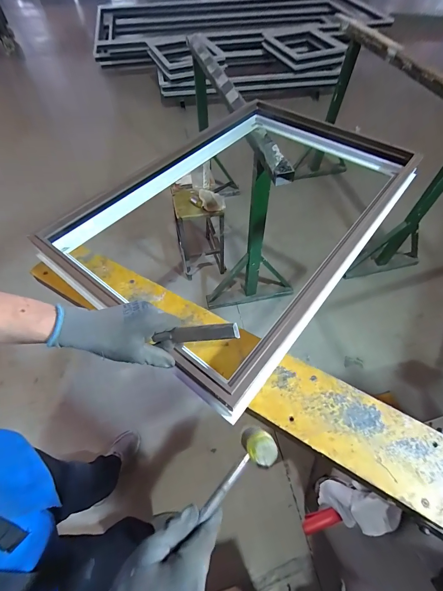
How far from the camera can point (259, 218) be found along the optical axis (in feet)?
3.813

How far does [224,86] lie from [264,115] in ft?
1.016

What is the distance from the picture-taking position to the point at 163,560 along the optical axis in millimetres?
298

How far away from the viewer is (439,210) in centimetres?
164.5

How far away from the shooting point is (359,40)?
1521mm

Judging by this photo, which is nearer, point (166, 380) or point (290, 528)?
point (290, 528)

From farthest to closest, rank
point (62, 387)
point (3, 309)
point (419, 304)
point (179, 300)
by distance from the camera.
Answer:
1. point (419, 304)
2. point (62, 387)
3. point (179, 300)
4. point (3, 309)

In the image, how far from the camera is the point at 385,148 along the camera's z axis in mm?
769

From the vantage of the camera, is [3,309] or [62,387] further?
[62,387]

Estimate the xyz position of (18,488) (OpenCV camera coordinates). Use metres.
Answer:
(-0.292, 0.278, 0.411)

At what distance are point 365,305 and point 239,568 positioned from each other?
1339 mm

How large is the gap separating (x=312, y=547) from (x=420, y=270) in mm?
1621

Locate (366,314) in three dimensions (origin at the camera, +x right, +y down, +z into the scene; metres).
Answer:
(0.816, 0.109, 1.608)

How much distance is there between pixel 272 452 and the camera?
1.075ft

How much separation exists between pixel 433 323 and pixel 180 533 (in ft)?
6.253

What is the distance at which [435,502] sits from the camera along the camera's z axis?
38.5cm

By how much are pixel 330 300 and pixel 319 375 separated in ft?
4.305

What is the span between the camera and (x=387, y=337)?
1.510m

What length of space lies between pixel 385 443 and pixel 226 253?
5.989ft

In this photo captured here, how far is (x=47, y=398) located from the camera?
138.4 cm

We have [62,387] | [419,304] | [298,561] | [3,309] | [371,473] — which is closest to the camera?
[3,309]

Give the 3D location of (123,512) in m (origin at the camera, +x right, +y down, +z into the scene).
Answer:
(-0.389, 0.856, 1.129)

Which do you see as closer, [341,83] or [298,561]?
[298,561]
